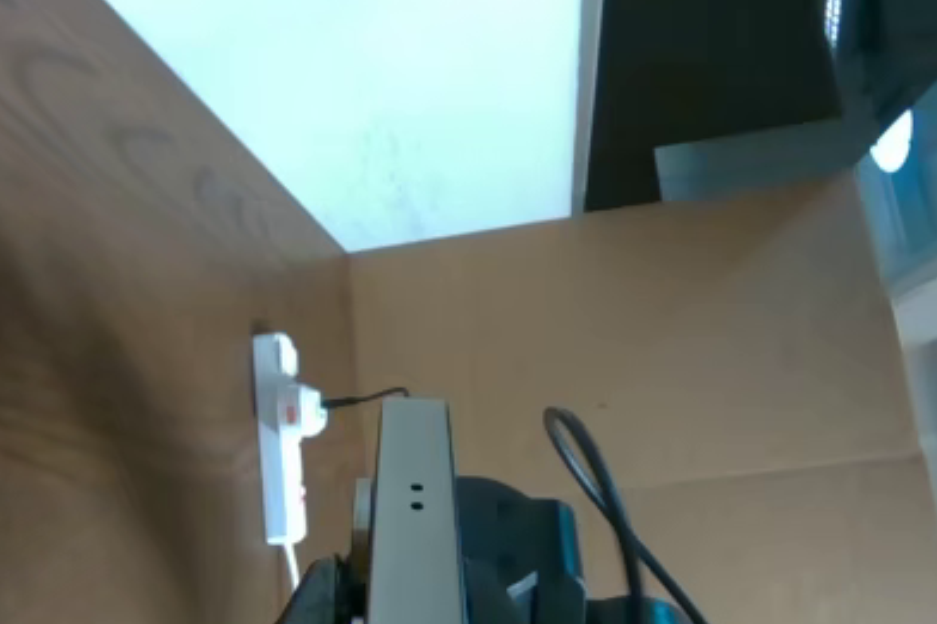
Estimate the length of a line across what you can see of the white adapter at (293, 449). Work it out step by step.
True span ≈ 21.0 cm
Edge pixels: (284, 334), (301, 539)
Span in pixels = √((301 - 284)² + (539 - 334)²) = 206 px
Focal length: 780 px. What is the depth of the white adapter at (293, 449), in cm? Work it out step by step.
Depth = focal length × true span / span in pixels = 780 × 21.0 / 206 = 79.5 cm
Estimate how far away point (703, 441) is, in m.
1.087
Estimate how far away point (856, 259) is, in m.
1.088
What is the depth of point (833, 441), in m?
1.055
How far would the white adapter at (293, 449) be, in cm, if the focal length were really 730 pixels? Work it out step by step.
Depth = focal length × true span / span in pixels = 730 × 21.0 / 206 = 74.4 cm
